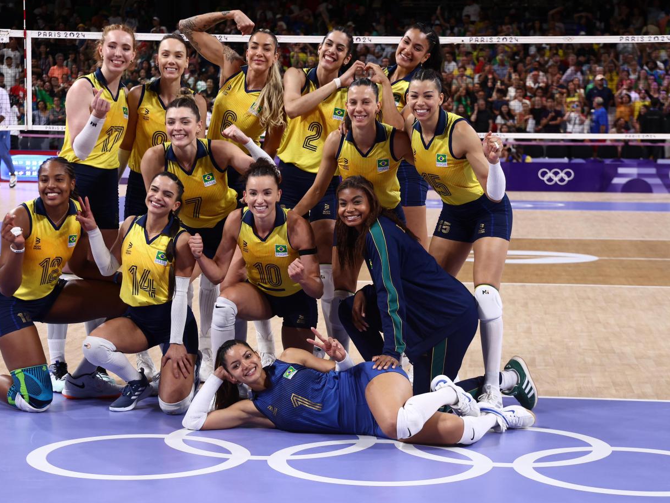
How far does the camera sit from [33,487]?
3.87m

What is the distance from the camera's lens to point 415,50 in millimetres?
6087

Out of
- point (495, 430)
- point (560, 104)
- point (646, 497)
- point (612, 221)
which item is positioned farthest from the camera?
point (560, 104)

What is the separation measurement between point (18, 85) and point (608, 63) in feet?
36.9

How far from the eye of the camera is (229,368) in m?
4.55

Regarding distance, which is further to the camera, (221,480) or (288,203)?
(288,203)

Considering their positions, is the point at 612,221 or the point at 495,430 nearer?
the point at 495,430

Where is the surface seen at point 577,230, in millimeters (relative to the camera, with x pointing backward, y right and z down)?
(-12689, 3286, -279)

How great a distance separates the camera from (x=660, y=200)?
56.2 ft

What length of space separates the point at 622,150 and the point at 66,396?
15.8 metres

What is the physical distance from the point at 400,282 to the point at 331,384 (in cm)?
62

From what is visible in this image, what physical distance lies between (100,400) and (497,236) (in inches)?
96.0

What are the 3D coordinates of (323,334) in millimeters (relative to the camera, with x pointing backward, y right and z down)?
(-6935, -83, 613)

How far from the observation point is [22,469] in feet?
13.4

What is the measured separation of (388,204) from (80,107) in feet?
6.64

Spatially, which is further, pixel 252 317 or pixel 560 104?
pixel 560 104

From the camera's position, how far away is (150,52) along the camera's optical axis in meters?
17.6

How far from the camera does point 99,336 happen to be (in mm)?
5062

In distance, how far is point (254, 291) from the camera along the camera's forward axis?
545 cm

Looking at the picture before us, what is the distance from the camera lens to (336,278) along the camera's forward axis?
5268mm

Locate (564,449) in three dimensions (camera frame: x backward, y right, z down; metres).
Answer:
(-4.44, 1.08, 0.93)

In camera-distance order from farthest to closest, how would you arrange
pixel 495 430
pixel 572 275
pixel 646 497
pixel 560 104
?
pixel 560 104
pixel 572 275
pixel 495 430
pixel 646 497

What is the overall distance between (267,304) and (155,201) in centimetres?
92
